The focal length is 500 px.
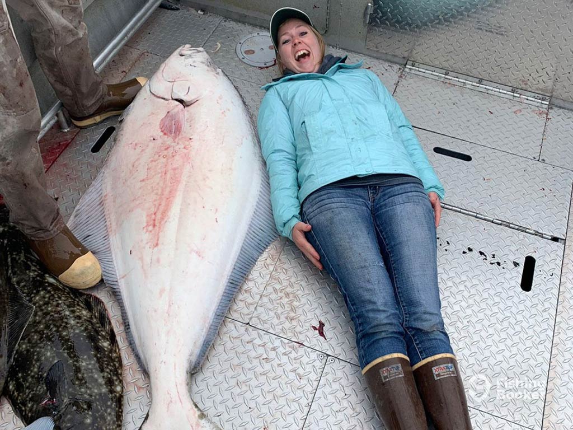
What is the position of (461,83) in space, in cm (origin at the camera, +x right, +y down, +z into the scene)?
(95, -71, 272)

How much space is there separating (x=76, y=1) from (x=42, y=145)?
2.41 feet

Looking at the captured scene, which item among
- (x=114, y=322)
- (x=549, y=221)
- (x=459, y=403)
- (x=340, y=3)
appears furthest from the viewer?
(x=340, y=3)

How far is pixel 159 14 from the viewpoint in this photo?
10.1 ft

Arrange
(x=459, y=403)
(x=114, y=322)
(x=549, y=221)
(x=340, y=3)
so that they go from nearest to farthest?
(x=459, y=403) < (x=114, y=322) < (x=549, y=221) < (x=340, y=3)

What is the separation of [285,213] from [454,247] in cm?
75

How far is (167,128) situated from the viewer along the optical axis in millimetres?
2000

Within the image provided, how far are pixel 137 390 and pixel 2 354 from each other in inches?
17.3

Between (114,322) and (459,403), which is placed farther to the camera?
(114,322)

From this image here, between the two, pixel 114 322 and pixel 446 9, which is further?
pixel 446 9

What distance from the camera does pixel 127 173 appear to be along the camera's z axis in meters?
1.93

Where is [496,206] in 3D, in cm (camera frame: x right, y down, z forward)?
(93, -4, 223)

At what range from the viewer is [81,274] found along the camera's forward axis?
1809 millimetres

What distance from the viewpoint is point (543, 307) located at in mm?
1950

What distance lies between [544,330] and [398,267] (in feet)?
2.15

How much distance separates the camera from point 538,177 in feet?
7.66

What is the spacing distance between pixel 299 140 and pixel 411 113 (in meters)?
0.84

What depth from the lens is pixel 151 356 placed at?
1547mm

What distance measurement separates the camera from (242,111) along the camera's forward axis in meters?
2.20

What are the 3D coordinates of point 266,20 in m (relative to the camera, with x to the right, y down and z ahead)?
(-0.12, -1.14, 2.96)

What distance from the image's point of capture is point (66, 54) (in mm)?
2080

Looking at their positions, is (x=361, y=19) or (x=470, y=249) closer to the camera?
(x=470, y=249)

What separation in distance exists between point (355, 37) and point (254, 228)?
144 cm
